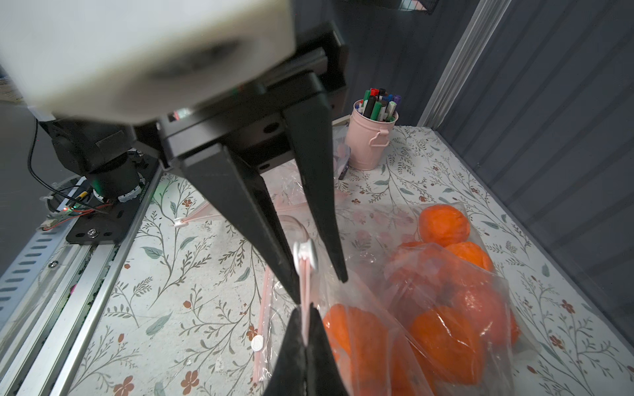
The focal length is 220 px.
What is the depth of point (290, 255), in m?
0.116
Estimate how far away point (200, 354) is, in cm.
25.3
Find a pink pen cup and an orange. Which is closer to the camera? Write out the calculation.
Pink pen cup: pixel (366, 138), depth ≈ 46.1 cm
Orange: pixel (443, 223), depth ≈ 35.2 cm
Compare the depths: 35.2 < 46.1
Answer: orange
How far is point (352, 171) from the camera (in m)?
0.507
